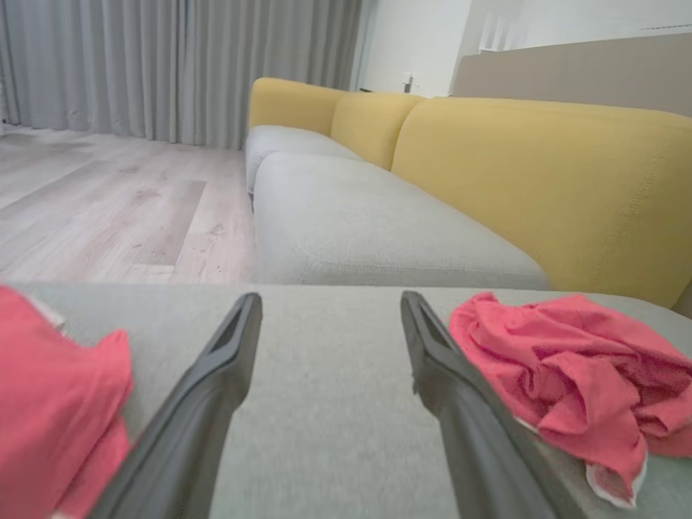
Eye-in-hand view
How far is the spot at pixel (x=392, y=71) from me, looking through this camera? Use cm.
about 248.1 centimetres
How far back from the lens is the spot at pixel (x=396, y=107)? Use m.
about 1.678 metres
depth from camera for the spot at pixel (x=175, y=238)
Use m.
about 1.329 metres
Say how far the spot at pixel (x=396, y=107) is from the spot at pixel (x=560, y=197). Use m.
about 1.077 metres
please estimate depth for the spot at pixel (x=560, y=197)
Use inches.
about 31.3 inches
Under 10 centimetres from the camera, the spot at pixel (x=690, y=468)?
no
